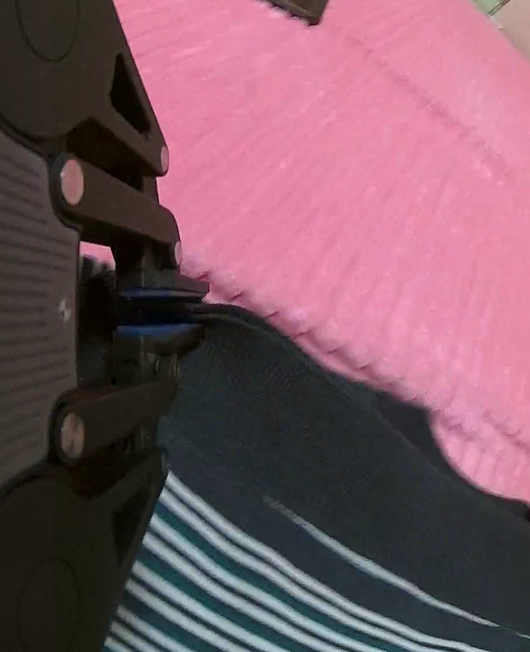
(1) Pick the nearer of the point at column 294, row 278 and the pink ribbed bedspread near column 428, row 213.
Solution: point at column 294, row 278
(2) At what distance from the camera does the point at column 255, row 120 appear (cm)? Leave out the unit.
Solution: 29.1
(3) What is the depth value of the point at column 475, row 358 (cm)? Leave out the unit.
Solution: 33.0
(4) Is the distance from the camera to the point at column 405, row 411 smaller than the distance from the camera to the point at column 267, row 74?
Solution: yes
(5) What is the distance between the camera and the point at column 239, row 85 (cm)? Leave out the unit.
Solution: 29.8
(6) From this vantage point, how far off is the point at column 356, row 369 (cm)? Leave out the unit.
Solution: 26.0
